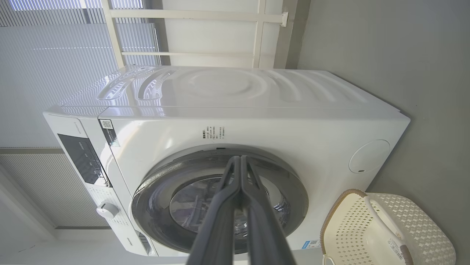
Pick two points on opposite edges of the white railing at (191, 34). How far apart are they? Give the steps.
Actual size ≈ 75.5 cm
Endpoints: (109, 34), (262, 34)
Size in pixels = 262 - 109 = 153 px
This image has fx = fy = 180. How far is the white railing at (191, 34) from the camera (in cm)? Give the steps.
Distance = focal length · actual size / size in pixels = 180 · 75.5 / 153 = 88.8 cm
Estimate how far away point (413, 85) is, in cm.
38.3
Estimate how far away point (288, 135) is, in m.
0.363
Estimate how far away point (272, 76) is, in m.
0.562
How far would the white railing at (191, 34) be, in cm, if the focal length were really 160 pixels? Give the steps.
Distance = focal length · actual size / size in pixels = 160 · 75.5 / 153 = 79.0 cm
